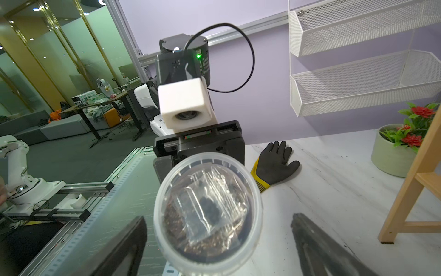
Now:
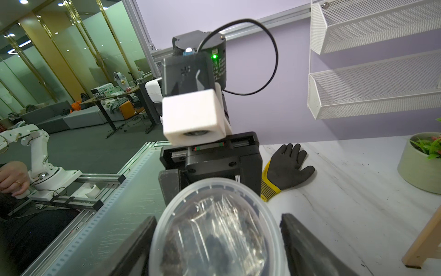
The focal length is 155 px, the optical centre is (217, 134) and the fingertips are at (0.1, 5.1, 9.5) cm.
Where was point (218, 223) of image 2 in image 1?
[209, 188]
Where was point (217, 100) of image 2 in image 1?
[203, 87]
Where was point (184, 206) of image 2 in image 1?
[179, 179]
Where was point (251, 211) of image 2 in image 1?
[236, 177]
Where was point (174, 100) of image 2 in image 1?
[168, 87]
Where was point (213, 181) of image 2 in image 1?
[203, 155]
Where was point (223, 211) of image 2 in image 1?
[213, 178]
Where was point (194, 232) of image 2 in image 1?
[190, 195]
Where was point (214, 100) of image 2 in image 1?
[201, 86]
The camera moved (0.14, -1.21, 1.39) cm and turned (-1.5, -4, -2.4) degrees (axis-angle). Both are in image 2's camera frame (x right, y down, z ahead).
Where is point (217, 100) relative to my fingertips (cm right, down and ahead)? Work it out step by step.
In image 1: (203, 87)
Lens distortion: small, but non-square pixels can throw off triangulation
Depth: about 8.6 cm
Right of the camera = (x - centre x) * depth / focal length = (217 - 217) * 8.6 / 155 = 0.0 cm
Down from the camera = (y - centre y) * depth / focal length = (100 - 134) * 8.6 / 155 = -1.9 cm
Offset = (right, down, depth) - fingertips = (0.0, -1.9, 8.6) - (0.1, 5.1, 9.5) = (-0.1, -7.0, -0.9) cm
If I closed now, would that point be between the fingertips? no
